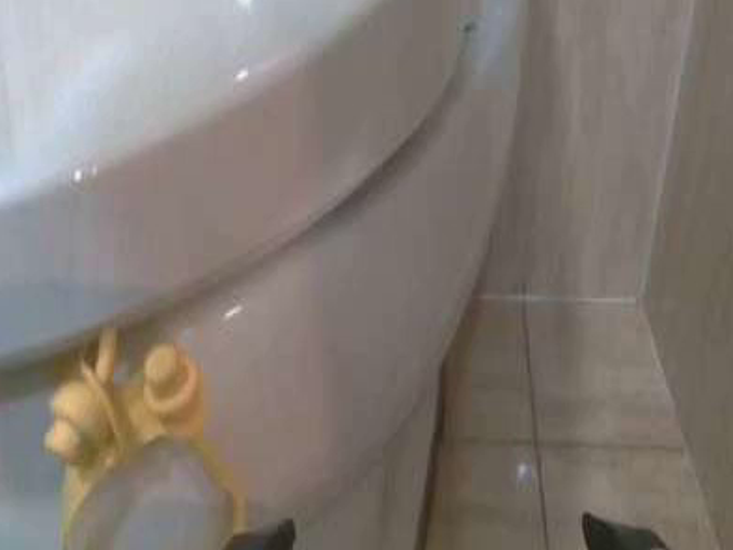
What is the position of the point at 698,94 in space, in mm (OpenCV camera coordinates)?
(368, -150, 657)

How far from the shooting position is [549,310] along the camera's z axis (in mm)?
827

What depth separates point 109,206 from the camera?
0.568 ft

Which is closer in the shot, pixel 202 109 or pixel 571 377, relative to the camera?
pixel 202 109

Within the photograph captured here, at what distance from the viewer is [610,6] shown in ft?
2.309

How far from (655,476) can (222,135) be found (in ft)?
1.918

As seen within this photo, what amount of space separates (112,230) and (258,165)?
0.150 ft

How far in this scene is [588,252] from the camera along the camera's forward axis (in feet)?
2.603

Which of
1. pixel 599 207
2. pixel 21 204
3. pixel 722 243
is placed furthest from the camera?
pixel 599 207

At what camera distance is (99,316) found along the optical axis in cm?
17.9

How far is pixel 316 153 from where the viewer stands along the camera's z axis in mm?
214

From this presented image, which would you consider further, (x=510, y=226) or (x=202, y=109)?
(x=510, y=226)

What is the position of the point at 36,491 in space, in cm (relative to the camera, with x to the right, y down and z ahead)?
(-10.5, 5.2, 19.7)

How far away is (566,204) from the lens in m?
0.781

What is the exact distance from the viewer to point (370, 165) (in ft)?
0.790

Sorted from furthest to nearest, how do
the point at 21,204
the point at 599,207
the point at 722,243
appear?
the point at 599,207 > the point at 722,243 > the point at 21,204

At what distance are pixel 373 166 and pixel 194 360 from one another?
0.091m

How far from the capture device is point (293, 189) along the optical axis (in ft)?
0.686

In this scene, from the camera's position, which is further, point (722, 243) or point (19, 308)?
point (722, 243)

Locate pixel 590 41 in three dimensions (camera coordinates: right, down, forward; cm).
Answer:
(26.6, -20.6, 71.9)

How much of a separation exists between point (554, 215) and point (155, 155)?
26.98 inches

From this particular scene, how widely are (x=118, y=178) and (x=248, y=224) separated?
1.58 inches
